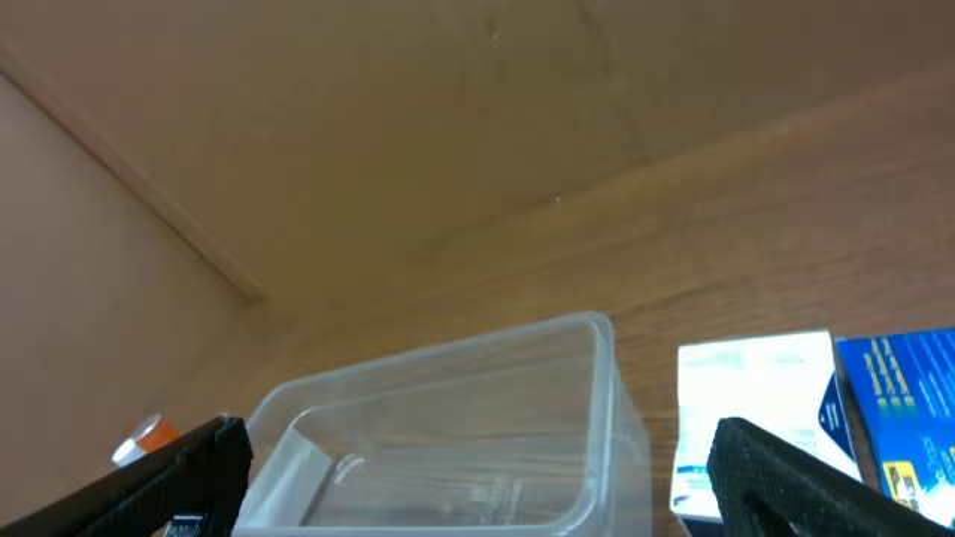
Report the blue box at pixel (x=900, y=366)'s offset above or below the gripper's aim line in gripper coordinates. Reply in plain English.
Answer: The TCP, moving up or down in gripper coordinates to center on the blue box at pixel (x=900, y=366), needs to go 0.073 meters down.
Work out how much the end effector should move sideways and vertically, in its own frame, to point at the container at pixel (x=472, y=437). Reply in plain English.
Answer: Aligning the claw with the container at pixel (x=472, y=437) in gripper coordinates takes 0.002 meters left and 0.221 meters down.
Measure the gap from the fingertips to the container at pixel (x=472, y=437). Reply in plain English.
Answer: From the end effector fingertips to the container it is 0.319 meters.
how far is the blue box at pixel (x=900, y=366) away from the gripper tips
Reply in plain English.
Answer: The blue box at pixel (x=900, y=366) is located 0.258 meters from the end effector's fingertips.
